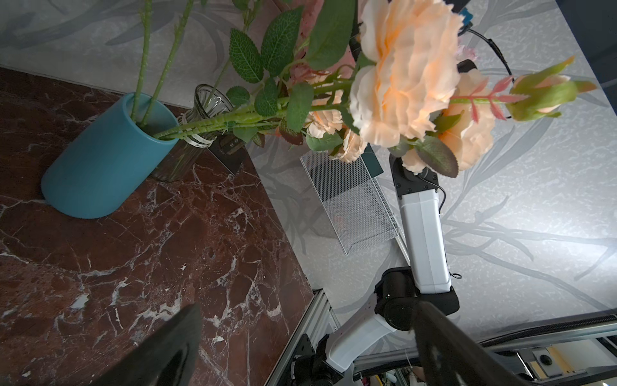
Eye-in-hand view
Horizontal side of the blue vase near (x=110, y=158) where the fingertips appear: right
Relative to the jar near (x=187, y=150), the gripper is on the right.
the depth move for the blue vase near (x=110, y=158) to reach the jar near (x=187, y=150), relative to the camera, is farther
